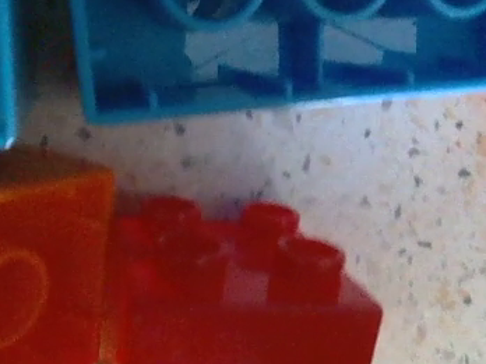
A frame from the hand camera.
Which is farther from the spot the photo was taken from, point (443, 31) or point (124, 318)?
point (443, 31)
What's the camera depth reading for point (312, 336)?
2.6 inches
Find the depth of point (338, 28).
3.3 inches
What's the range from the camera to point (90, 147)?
3.3 inches
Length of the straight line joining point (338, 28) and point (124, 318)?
2.1 inches
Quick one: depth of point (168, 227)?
3.0 inches
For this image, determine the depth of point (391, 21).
3.2 inches
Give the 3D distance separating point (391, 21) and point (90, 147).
1.9 inches
